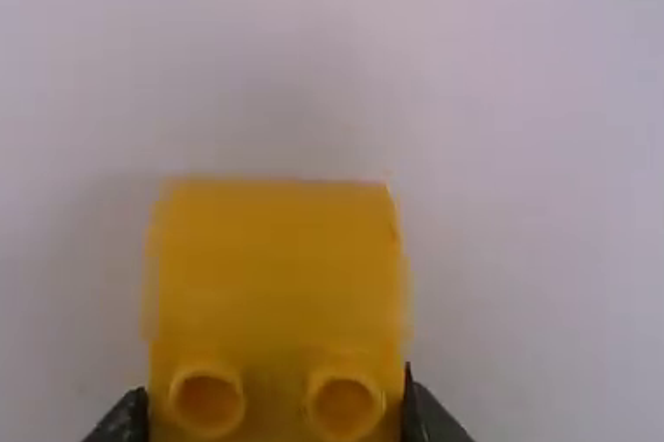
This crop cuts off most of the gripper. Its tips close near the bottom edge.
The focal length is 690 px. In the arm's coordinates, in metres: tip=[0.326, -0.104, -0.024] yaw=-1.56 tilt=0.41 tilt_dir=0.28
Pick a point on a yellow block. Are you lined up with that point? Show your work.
Yellow block: at (278, 435)
Spot straight below the gripper: (261, 427)
Error right in the picture ~ 0.003 m
Error up in the picture ~ 0.005 m
Picture right, in the arm's axes = (cos(yaw), sin(yaw)) = (cos(-1.56), sin(-1.56)) = (0.011, -1.000)
Picture up, in the arm's axes = (-sin(yaw), cos(yaw)) = (1.000, 0.011)
Move = error right * picture right + error up * picture up = 0.003 * (0.011, -1.000) + 0.005 * (1.000, 0.011) = (0.005, -0.003) m
Goal = tip + move = (0.326, -0.104) + (0.005, -0.003) = (0.331, -0.107) m
Length of the move = sqrt(0.005**2 + (-0.003)**2) = 0.006 m
Lined up (within 0.02 m)? 0.006 < 0.02, so yes
